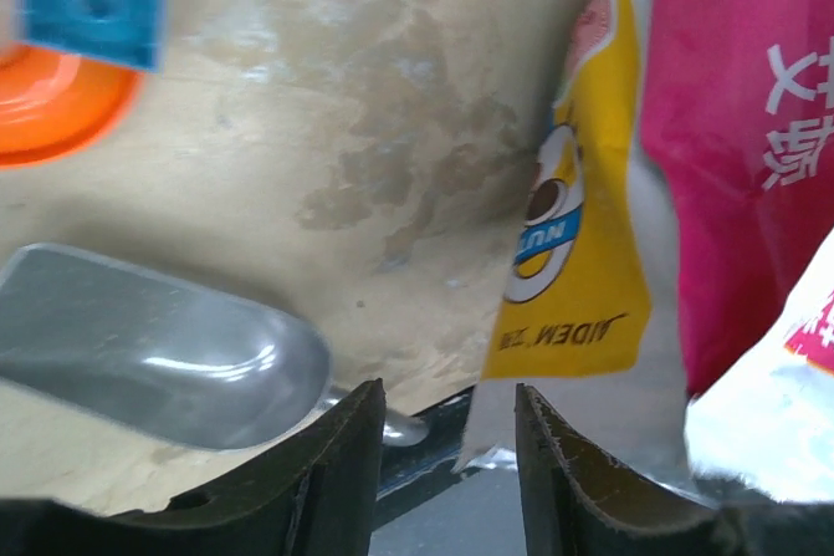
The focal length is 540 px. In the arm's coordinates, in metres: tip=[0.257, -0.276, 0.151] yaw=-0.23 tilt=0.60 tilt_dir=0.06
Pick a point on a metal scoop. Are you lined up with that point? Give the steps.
Metal scoop: pixel (160, 353)
Going straight down, the gripper lands at: (287, 189)
Gap right in the picture ≈ -0.074 m
Gap up in the picture ≈ -0.067 m
Picture right, in the arm's axes = (cos(yaw), sin(yaw)) = (cos(-0.23), sin(-0.23)) = (0.974, -0.228)
Picture up, in the arm's axes = (-sin(yaw), cos(yaw)) = (0.228, 0.974)
Move = gap right × picture right + gap up × picture up = -0.074 × (0.974, -0.228) + (-0.067) × (0.228, 0.974) = (-0.087, -0.048) m
Goal = tip + move = (0.257, -0.276) + (-0.087, -0.048) = (0.170, -0.324) m
Distance to move = √((-0.087)² + (-0.048)²) = 0.099 m
Lined up (within 0.02 m)? 0.099 ≥ 0.02, so no
